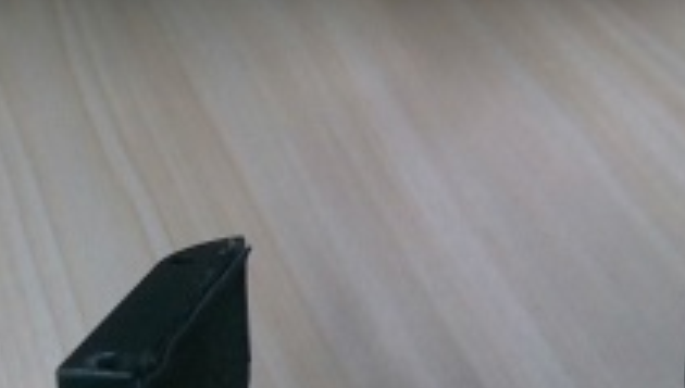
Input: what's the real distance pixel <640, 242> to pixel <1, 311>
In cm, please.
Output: Looks like 15 centimeters.
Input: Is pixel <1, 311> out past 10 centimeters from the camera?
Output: Yes.
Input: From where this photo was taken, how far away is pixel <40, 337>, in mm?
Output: I'd estimate 159 millimeters.
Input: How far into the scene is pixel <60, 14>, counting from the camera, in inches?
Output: Roughly 9 inches from the viewpoint.
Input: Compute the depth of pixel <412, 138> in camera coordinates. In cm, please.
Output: The camera is 18 centimeters from pixel <412, 138>.
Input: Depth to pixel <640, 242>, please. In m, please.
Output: Estimated at 0.16 meters.
